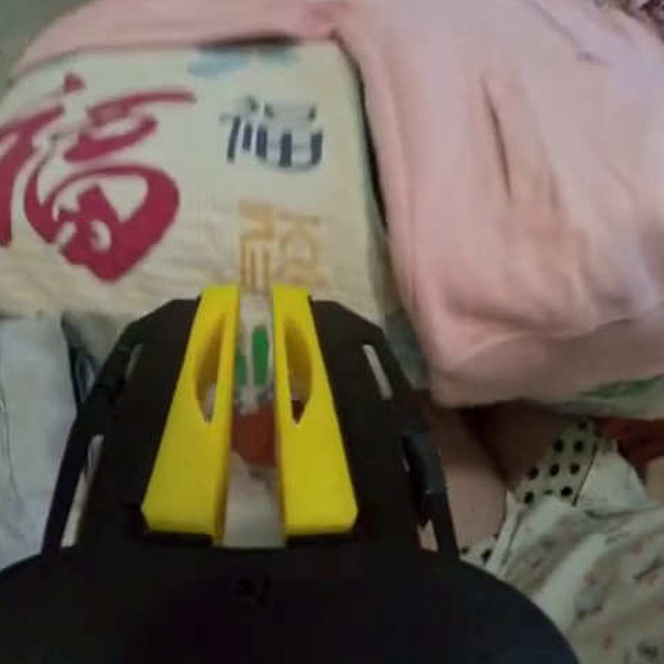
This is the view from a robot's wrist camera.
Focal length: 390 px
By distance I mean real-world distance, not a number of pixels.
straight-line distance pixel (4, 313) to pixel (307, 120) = 0.401 meters
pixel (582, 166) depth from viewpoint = 0.376 meters
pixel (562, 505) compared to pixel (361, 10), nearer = Pixel (361, 10)
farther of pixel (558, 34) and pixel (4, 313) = Pixel (558, 34)
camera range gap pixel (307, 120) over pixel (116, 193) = 0.073 meters
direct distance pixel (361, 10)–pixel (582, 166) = 0.358 meters
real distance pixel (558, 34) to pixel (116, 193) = 0.829 meters
